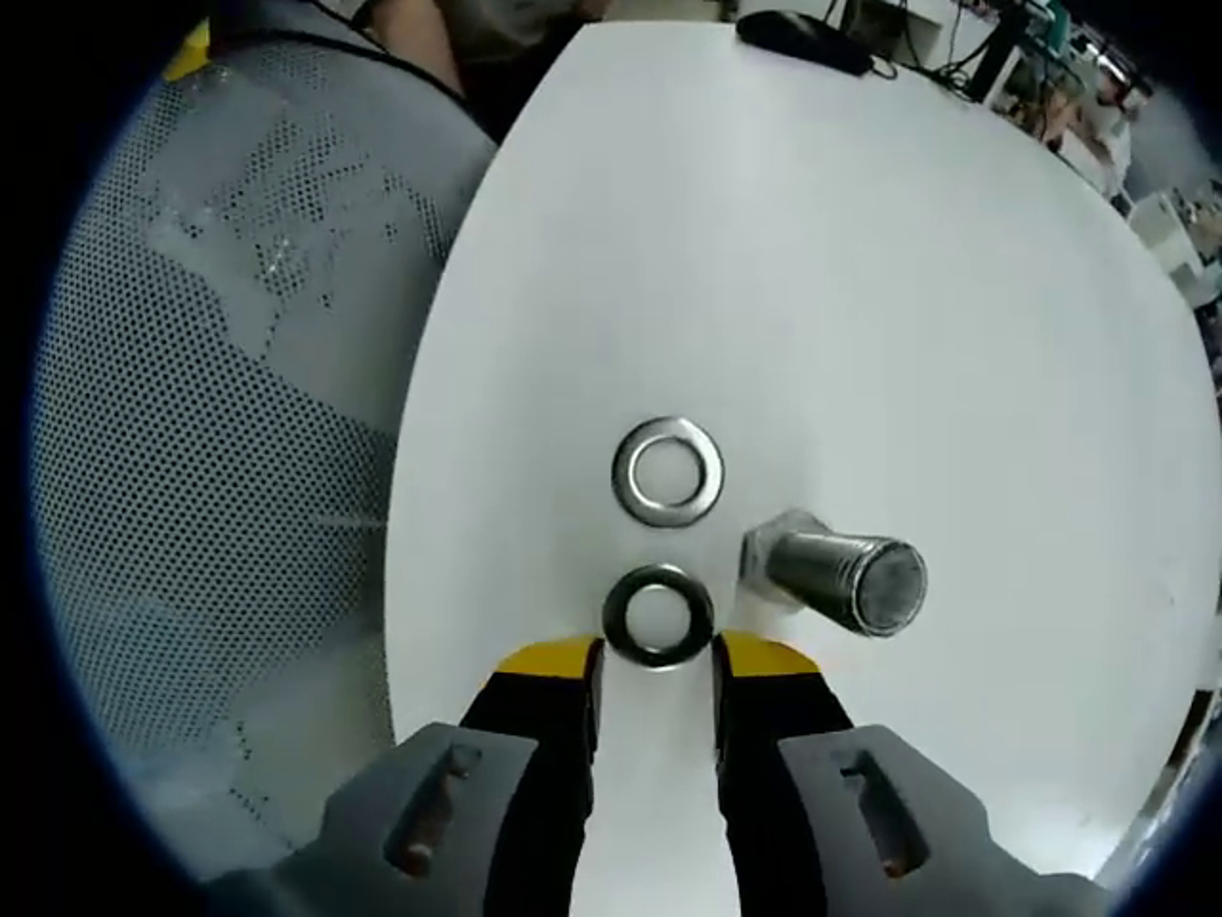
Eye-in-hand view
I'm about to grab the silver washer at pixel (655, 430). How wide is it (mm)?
Maybe 36 mm.
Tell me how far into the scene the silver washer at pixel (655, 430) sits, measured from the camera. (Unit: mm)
The silver washer at pixel (655, 430) sits about 136 mm away.
